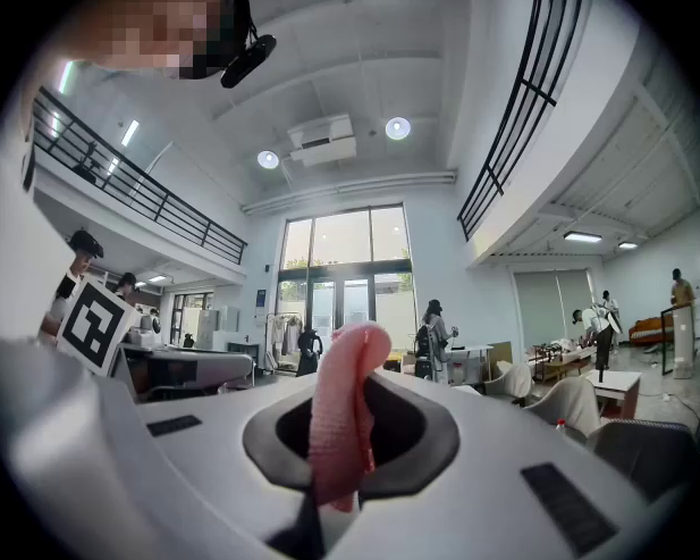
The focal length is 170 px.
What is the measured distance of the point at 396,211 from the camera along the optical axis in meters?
4.493

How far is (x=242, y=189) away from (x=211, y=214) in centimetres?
140.9

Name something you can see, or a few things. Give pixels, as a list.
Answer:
- cloth (339, 412)

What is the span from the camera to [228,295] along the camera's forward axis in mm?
4526

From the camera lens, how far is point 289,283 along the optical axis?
4.488 metres

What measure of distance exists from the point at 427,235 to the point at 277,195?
4.472 m

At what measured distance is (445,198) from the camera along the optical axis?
396.9 cm

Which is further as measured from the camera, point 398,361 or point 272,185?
point 272,185

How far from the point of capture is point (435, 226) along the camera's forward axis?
12.541ft

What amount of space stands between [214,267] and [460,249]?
596.5 centimetres

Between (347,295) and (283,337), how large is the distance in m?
1.775

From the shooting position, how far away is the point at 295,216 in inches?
192.64

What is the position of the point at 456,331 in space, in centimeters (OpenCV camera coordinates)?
(150.6, 71.8, 212.8)

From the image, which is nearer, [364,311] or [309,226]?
[364,311]

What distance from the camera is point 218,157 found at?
345.6 cm

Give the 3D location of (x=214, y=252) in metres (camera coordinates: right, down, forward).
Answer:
(-3.498, -0.723, 3.798)

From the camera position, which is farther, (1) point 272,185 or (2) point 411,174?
(1) point 272,185

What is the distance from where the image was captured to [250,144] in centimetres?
357.6
